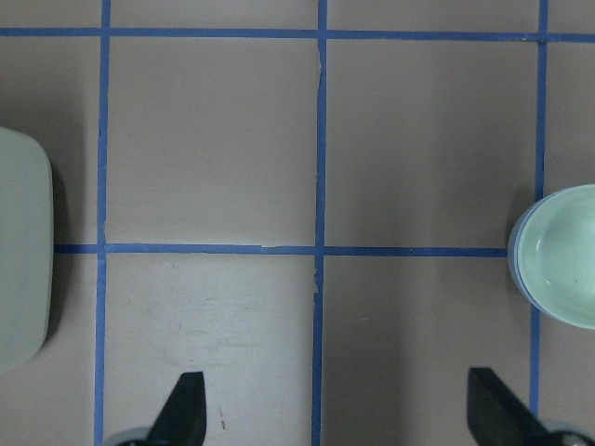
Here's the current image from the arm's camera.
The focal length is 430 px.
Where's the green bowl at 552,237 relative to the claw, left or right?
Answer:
It's right for the green bowl at 552,237.
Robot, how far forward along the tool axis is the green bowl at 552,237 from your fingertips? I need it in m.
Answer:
0.311 m forward.
